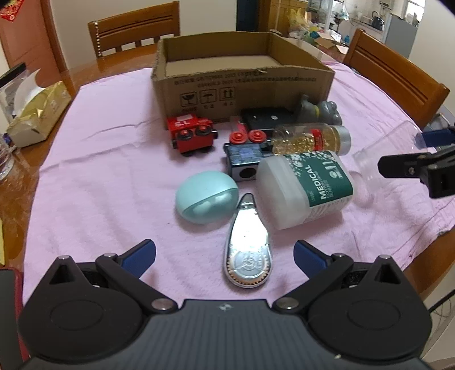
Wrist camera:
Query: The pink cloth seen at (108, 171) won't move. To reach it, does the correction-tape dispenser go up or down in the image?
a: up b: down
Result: a
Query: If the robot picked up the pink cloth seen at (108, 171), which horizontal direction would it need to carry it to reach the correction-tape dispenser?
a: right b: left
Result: a
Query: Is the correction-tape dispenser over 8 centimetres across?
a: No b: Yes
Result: a
